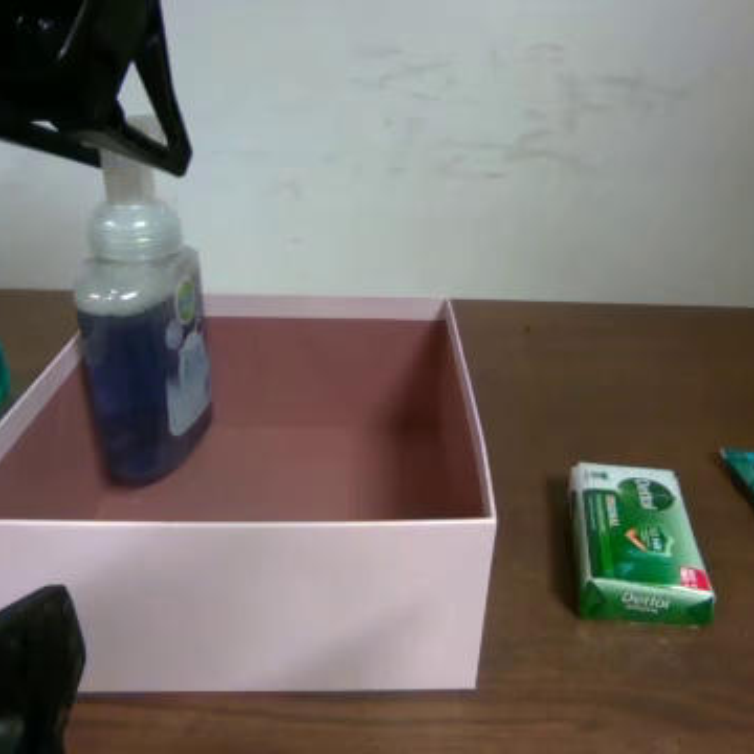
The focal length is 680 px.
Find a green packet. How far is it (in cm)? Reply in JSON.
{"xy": [637, 558], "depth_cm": 30.7}
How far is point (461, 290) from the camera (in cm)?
62.8
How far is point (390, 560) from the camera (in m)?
0.24
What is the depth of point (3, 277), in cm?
62.0
